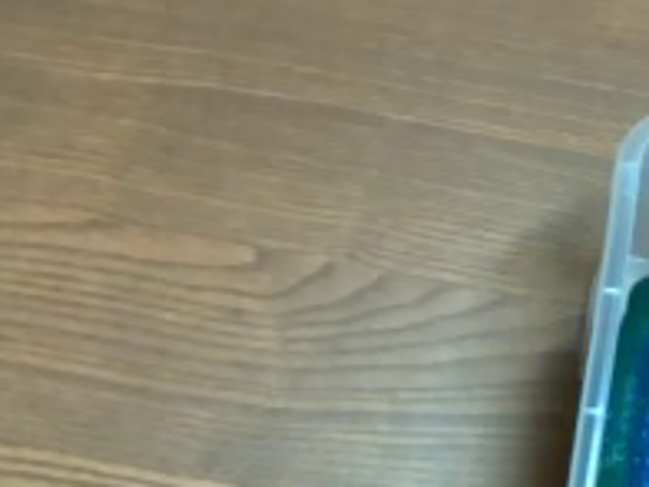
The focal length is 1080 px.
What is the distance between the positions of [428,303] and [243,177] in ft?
0.398

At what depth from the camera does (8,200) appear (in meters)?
0.595

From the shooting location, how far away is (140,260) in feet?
1.903

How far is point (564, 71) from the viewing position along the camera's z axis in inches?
24.26

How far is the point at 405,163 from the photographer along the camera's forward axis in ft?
1.958

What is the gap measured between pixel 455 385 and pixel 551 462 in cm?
6.3

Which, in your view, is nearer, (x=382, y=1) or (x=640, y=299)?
(x=640, y=299)

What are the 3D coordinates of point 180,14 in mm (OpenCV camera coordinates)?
(-77, -127, 634)

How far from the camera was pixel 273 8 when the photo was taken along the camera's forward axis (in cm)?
63.5

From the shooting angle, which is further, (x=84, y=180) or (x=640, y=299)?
(x=84, y=180)

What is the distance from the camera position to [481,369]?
552 mm

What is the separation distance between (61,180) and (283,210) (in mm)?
117

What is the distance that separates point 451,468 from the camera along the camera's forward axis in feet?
1.750

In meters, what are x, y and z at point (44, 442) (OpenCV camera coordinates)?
(-0.134, 0.098, 0.546)

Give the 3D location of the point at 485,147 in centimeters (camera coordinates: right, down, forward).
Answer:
(9.1, -5.3, 59.9)

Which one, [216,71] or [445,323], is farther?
[216,71]

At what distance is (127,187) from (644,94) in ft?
0.960

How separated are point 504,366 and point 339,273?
10.0 centimetres

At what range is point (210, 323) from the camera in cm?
56.6

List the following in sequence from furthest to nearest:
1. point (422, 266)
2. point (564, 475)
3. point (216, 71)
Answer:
point (216, 71) → point (422, 266) → point (564, 475)

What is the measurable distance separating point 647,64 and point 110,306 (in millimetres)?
329

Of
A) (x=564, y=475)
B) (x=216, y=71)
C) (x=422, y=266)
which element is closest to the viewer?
(x=564, y=475)

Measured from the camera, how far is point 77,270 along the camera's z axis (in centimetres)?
57.9
